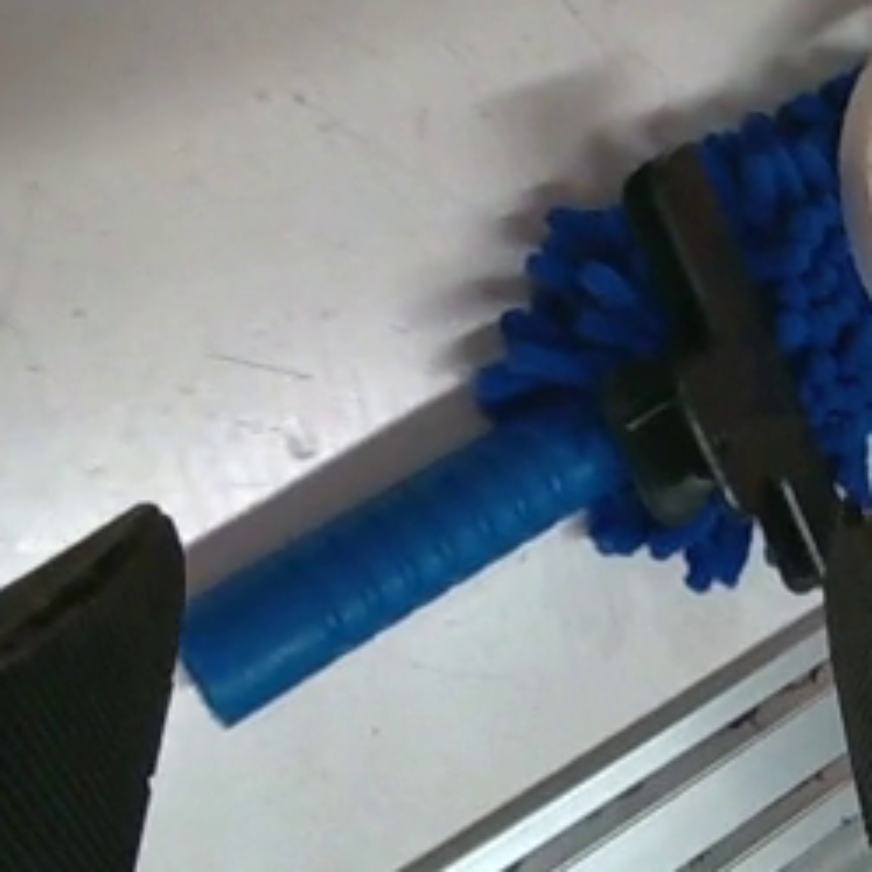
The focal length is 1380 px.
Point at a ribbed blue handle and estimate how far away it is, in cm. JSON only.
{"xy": [386, 558], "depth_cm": 26.8}
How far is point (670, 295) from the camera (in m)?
0.279
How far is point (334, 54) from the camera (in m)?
0.271
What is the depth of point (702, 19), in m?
0.316
